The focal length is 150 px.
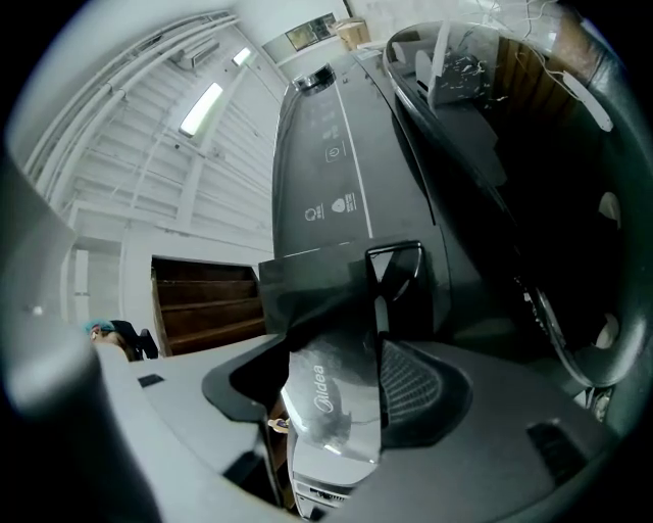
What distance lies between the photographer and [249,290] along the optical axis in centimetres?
180.7

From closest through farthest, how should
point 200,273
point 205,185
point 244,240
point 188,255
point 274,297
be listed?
point 274,297, point 188,255, point 200,273, point 205,185, point 244,240

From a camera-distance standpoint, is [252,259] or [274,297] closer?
[274,297]

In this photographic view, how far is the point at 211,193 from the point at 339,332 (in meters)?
2.372

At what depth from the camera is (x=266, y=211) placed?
2.629 metres

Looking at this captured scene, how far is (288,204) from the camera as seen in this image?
0.125 m

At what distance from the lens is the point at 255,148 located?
2.429 m

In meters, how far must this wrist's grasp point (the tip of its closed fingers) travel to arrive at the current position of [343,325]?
0.029

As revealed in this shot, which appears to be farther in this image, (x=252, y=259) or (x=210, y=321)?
(x=252, y=259)

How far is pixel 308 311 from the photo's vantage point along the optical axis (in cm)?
9.4

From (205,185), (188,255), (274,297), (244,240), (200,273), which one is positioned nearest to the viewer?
(274,297)

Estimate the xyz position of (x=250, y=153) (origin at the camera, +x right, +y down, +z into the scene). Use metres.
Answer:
(-1.471, -1.947, 2.307)

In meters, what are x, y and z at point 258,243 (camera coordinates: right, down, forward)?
(-1.174, -0.272, 2.363)

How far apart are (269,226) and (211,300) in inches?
66.89

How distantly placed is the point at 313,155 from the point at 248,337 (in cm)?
169.7

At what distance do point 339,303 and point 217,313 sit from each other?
1.647m

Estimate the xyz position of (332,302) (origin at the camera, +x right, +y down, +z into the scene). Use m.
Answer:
(0.001, 0.025, 0.089)

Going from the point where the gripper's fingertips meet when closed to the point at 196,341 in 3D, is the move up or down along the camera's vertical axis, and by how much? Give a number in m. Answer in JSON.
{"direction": "down", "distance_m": 0.564}

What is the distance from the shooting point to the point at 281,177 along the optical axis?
0.433ft

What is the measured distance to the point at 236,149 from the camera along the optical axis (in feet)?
6.553

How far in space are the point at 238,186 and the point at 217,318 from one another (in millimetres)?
1918

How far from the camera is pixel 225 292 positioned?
149.5 centimetres

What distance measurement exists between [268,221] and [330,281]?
2.892m

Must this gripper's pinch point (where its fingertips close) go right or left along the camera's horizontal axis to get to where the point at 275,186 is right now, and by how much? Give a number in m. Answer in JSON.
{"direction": "left", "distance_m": 0.044}

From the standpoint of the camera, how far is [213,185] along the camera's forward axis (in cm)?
165.3

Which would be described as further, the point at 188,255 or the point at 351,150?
the point at 188,255

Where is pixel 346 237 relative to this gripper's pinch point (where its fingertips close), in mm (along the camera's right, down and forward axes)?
(18, -69, 1)
